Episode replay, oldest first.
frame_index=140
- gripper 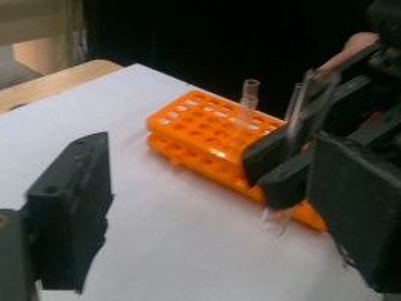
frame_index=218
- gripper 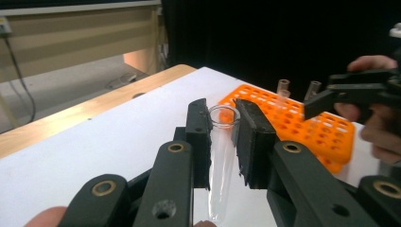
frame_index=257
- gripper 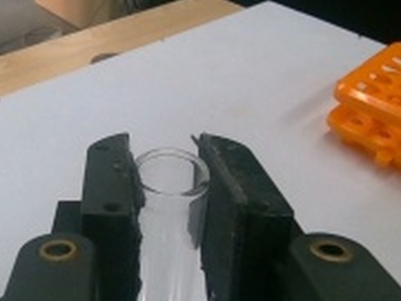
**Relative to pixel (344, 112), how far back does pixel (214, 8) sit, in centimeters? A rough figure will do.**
about 26 cm

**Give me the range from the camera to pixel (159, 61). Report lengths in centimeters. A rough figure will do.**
about 48 cm

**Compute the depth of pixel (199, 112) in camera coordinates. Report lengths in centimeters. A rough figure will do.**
about 41 cm

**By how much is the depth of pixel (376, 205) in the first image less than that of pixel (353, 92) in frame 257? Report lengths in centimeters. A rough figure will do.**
30 cm

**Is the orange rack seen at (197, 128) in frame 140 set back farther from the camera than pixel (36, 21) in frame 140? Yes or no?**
no

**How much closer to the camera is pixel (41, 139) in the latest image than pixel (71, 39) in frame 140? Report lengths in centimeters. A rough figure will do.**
136 cm

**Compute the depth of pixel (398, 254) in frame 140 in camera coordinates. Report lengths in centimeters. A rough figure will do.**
about 8 cm

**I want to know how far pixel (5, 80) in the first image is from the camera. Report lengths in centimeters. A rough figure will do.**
about 186 cm

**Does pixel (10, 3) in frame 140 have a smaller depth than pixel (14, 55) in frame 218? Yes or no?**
no

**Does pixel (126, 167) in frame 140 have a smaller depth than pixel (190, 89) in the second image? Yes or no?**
yes

